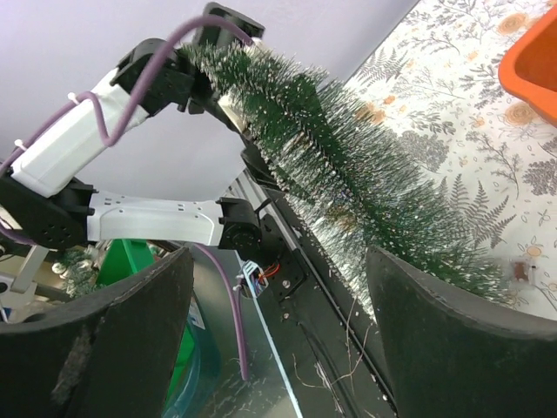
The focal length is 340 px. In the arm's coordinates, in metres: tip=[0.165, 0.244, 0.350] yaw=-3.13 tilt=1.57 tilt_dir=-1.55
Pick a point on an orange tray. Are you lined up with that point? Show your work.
Orange tray: pixel (528, 65)
Where the gripper would land if lowered vertically: (497, 389)
Offset right in the picture ≈ 0.171 m
Offset up in the picture ≈ 0.291 m
Picture right, in the arm's axes = (cos(yaw), sin(yaw)) = (cos(-3.13), sin(-3.13)) = (-1.000, -0.012)
Picture up, in the arm's axes = (-sin(yaw), cos(yaw)) = (0.012, -1.000)
Move = offset right * picture right + offset up * picture up = 0.171 * (-1.000, -0.012) + 0.291 * (0.012, -1.000) = (-0.168, -0.293) m
Target = tip + move = (0.165, 0.244) + (-0.168, -0.293) = (-0.003, -0.049) m
Length of the move = sqrt((-0.168)^2 + (-0.293)^2) = 0.338 m
Lined up (within 0.02 m)? 0.338 >= 0.02, so no
